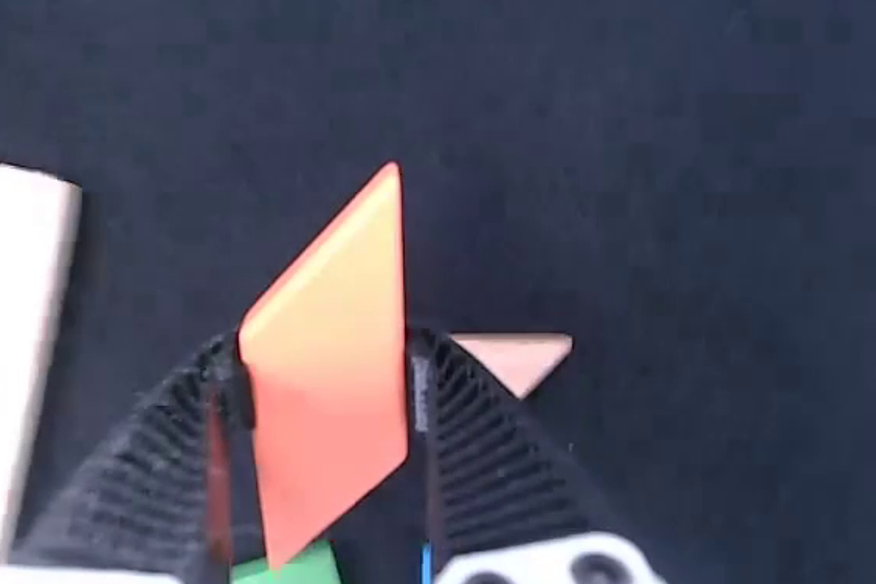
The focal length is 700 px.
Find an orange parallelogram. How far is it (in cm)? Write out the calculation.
Location: (335, 284)
Endpoints: (247, 367), (404, 364)
Span in pixels = sqrt((404 - 247)**2 + (367 - 364)**2) = 157 px
True span ~ 2.9 cm
Distance from the camera = focal length * true span / span in pixels = 700 * 2.9 / 157 = 12.9 cm
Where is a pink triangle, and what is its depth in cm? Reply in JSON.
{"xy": [510, 357], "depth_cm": 16.8}
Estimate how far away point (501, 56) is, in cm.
17.3
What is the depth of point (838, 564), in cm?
18.4
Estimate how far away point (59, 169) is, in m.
0.160
